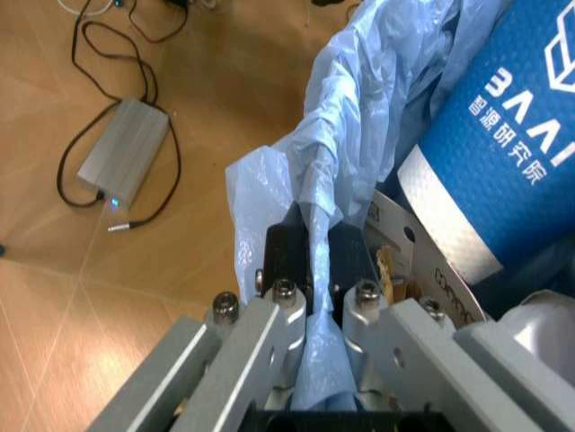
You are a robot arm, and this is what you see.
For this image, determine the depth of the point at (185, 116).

About 96.3cm.

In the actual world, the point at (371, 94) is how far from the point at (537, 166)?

About 7.1cm.

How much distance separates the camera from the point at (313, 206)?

About 10.0cm.

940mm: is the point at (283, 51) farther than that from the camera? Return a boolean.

True

